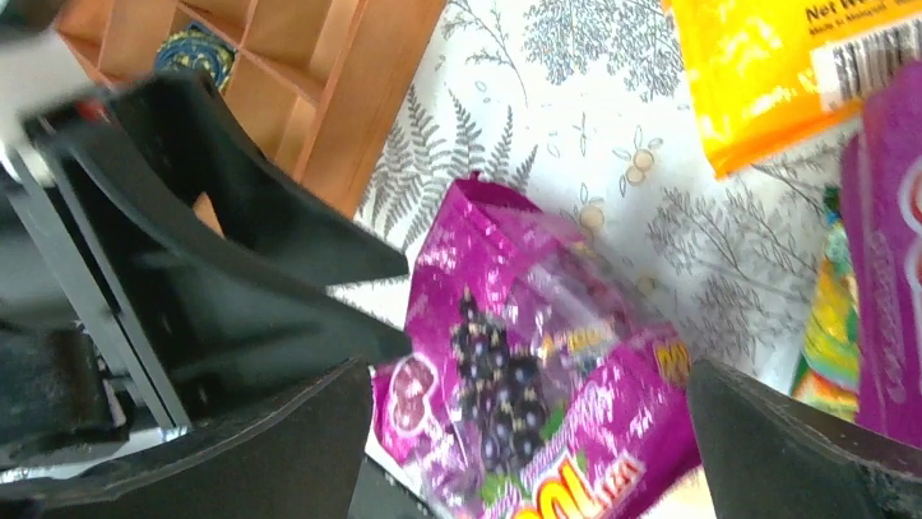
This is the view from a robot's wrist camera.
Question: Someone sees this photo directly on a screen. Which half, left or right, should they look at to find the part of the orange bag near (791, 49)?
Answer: Right.

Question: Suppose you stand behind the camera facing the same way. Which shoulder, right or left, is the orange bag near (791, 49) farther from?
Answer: Left.

